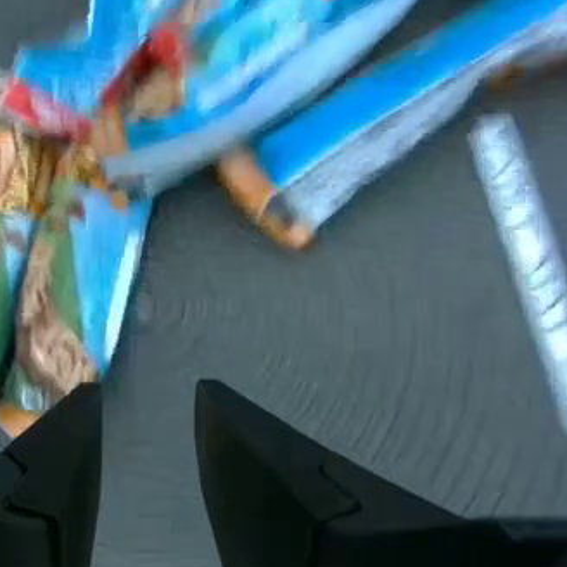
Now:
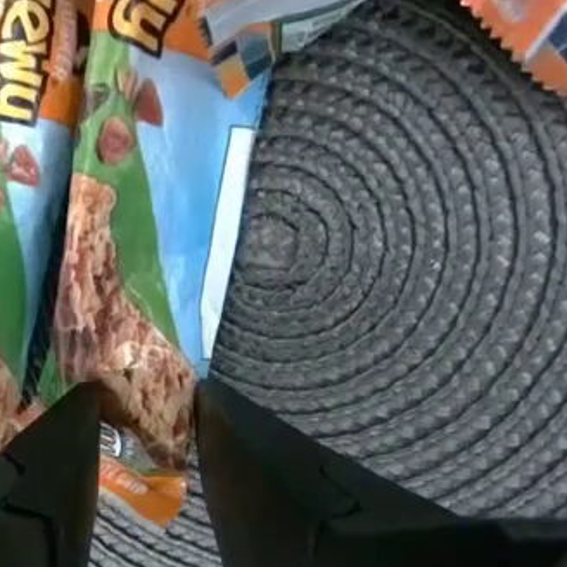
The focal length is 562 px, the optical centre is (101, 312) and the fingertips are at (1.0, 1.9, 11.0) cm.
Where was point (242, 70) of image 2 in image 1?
[125, 196]
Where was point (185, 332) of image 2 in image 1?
[90, 336]
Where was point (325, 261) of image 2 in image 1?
[170, 316]
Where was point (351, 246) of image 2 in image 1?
[183, 310]
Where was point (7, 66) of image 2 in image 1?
[12, 190]
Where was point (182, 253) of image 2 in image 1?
[90, 293]
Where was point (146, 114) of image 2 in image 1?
[76, 214]
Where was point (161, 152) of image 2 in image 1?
[83, 234]
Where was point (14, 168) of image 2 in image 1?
[9, 241]
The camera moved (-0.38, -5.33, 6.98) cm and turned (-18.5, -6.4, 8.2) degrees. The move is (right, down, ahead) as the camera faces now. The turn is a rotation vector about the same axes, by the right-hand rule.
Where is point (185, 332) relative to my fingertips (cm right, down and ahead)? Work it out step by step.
In image 1: (90, 336)
Lens distortion: small
Corrected for the turn = (90, 336) rotated by (18.5, 6.4, -8.2) degrees = (144, 147)
Disparity in y = 147 - 332 = -185 px
Pixels from centre = 147 - 312 = -165 px
Depth = (focal length * move down - pixels from centre * move ahead) / disparity = (562 * (-5.33) - (-165) * 6.98) / (-185) = (-2995.46 - (-1151.7)) / (-185) = -1843.76 / (-185) = 10.0 cm
Right of the camera = (x - centre x) * depth / focal length = (185 - 101) * 10.0 / 562 = 1.5 cm
Down from the camera = (y - centre y) * depth / focal length = (332 - 312) * 10.0 / 562 = 0.4 cm
From the fingertips = (right, down, depth) - fingertips = (1.5, 0.4, 10.0) - (1.0, 1.9, 11.0) = (0.5, -1.5, -1.0) cm
Between the fingers? maybe
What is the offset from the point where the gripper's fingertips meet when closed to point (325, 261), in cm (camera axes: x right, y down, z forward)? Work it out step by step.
In image 1: (170, 316)
Lens distortion: small
Corrected for the turn = (170, 316) rotated by (18.5, 6.4, -8.2) degrees = (227, 111)
Disparity in y = 111 - 261 = -150 px
Pixels from centre = 111 - 312 = -201 px
Depth = (focal length * move down - pixels from centre * move ahead) / disparity = (562 * (-5.33) - (-201) * 6.98) / (-150) = (-2995.46 - (-1402.98)) / (-150) = -1592.48 / (-150) = 10.6 cm
Right of the camera = (x - centre x) * depth / focal length = (325 - 101) * 10.6 / 562 = 4.2 cm
Down from the camera = (y - centre y) * depth / focal length = (261 - 312) * 10.6 / 562 = -1.0 cm
From the fingertips = (right, down, depth) - fingertips = (4.2, -1.0, 10.6) - (1.0, 1.9, 11.0) = (3.2, -2.9, -0.4) cm
Between the fingers? no
